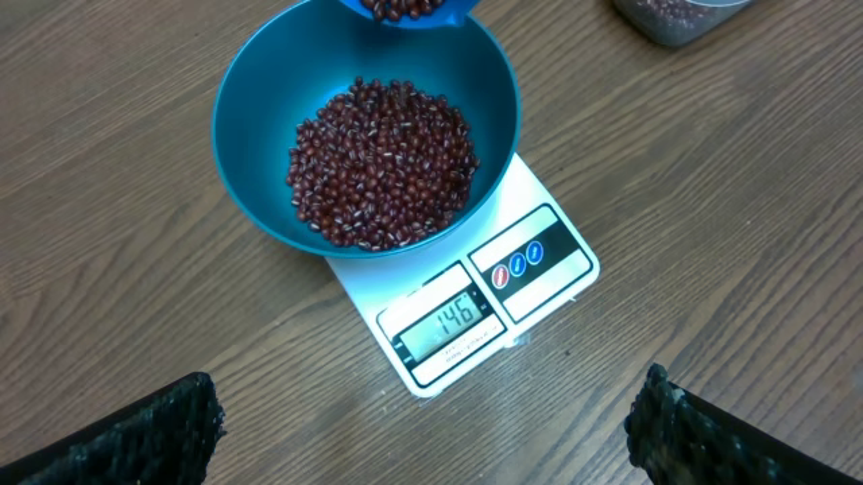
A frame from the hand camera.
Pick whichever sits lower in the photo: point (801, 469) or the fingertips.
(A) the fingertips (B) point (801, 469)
(B)
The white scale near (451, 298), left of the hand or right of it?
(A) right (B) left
(A)
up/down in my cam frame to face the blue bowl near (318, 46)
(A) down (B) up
(B)
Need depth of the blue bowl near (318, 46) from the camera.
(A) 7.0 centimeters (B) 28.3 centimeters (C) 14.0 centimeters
(B)
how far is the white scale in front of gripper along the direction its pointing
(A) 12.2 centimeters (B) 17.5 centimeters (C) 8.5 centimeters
(B)
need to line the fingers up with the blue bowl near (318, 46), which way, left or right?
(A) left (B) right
(A)
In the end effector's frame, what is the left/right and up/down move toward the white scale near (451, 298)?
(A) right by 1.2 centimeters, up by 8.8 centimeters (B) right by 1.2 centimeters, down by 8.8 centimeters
(B)
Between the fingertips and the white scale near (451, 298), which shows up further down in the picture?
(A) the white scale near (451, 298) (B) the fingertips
(B)
